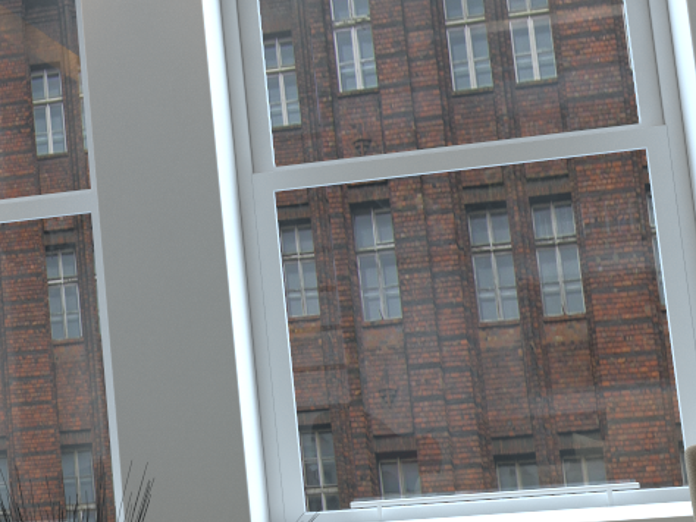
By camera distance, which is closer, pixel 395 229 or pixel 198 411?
pixel 198 411

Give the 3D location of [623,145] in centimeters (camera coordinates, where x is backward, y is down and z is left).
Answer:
(-425, -37, -87)

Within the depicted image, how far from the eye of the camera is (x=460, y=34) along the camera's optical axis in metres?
4.36

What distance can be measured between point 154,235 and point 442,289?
3.14 feet

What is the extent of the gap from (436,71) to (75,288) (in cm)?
143

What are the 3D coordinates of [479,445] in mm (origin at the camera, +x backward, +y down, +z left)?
(-4251, 588, -416)

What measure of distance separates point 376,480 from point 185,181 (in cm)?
116

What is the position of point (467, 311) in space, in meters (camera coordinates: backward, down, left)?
(-4.28, 0.16, -0.38)

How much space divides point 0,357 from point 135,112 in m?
1.03

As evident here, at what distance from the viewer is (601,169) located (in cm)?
426

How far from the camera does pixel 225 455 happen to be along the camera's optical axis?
3.99 m

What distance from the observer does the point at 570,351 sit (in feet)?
13.9

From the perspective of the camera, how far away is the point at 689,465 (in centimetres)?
317

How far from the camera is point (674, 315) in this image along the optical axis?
4208 mm

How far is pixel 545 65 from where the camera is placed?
4327 millimetres

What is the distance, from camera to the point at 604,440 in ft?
13.8

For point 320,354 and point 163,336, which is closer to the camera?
point 163,336

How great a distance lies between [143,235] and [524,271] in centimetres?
123

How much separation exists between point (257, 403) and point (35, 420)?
30.6 inches

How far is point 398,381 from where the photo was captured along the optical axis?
429 cm

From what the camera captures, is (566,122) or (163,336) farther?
(566,122)
